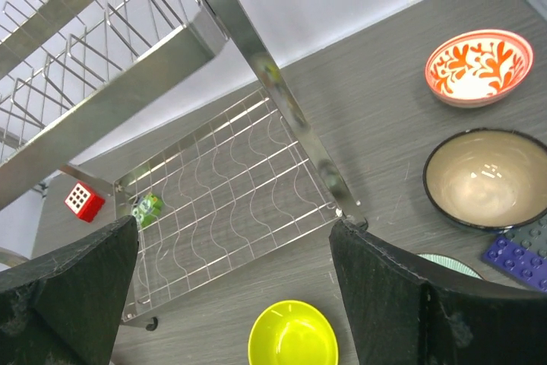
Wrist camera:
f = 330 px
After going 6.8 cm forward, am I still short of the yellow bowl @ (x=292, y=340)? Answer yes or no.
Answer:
no
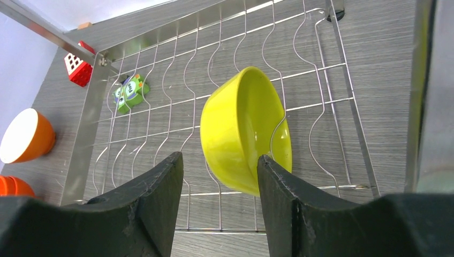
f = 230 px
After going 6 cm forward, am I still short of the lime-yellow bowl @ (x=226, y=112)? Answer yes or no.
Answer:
no
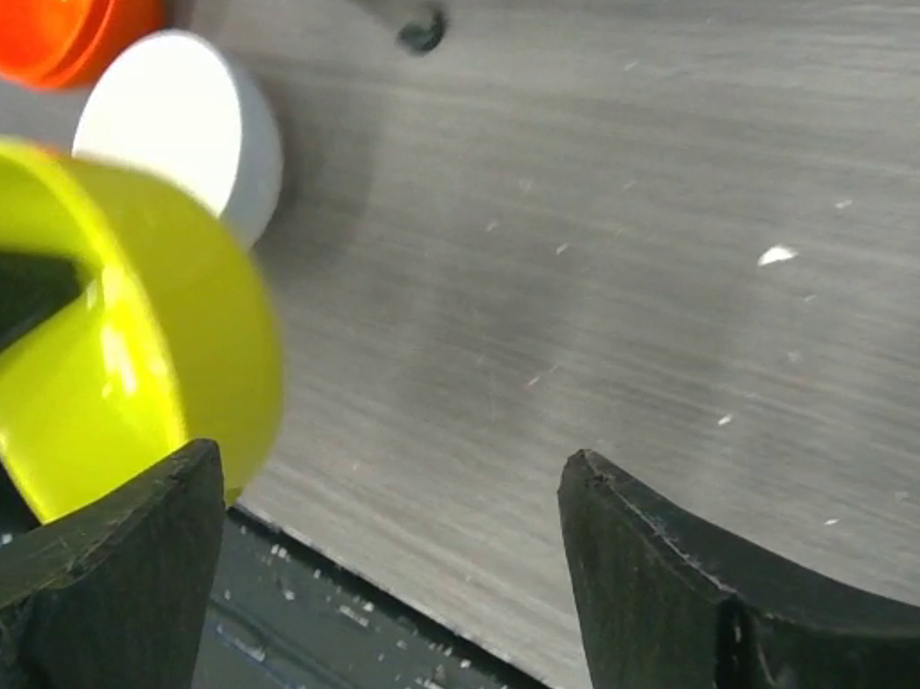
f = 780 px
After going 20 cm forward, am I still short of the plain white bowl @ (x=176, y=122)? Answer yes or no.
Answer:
yes
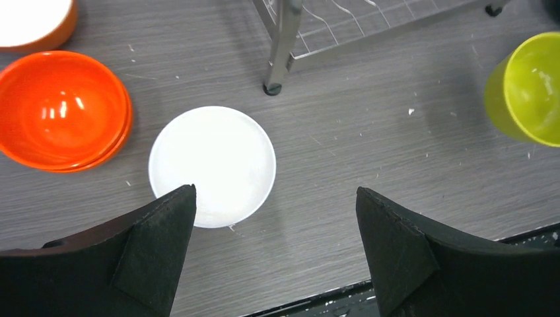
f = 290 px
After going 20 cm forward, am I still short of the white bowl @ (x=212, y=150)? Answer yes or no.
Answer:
no
